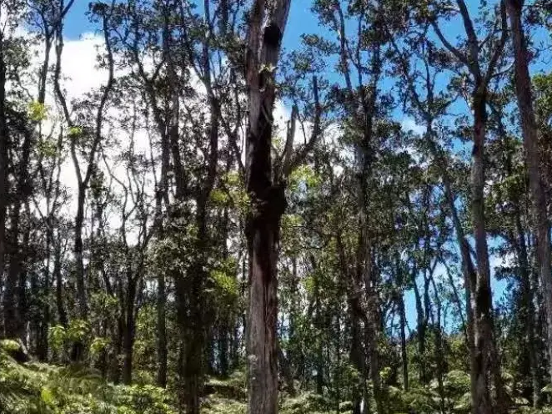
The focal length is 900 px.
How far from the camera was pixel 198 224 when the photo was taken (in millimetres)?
14930

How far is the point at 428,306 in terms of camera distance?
3813 cm

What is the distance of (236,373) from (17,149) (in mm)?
8714

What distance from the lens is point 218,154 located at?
18.4m

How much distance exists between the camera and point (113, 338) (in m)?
33.4

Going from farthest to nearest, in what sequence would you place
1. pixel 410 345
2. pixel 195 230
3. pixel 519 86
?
pixel 410 345 → pixel 195 230 → pixel 519 86

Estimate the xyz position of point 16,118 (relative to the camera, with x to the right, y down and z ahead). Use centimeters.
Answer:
(-579, -194, 2173)

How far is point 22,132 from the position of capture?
21.9 m

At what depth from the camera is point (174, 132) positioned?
1913 cm

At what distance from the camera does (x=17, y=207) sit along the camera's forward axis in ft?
80.9

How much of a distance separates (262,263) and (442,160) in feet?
44.9

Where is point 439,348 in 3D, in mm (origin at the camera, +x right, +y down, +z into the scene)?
(5672, 4934, 31021)

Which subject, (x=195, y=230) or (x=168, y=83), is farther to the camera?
(x=168, y=83)

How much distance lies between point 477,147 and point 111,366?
15318 mm

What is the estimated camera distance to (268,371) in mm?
8096

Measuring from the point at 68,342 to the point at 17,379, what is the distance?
884 cm

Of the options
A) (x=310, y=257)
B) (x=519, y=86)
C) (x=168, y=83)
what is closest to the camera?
(x=519, y=86)

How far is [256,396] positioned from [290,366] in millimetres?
21334

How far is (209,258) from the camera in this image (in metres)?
13.7

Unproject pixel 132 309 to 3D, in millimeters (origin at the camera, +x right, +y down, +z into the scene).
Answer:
(-3773, 2750, 24798)

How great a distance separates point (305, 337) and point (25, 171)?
8817 millimetres

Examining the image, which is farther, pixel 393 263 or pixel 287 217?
pixel 393 263
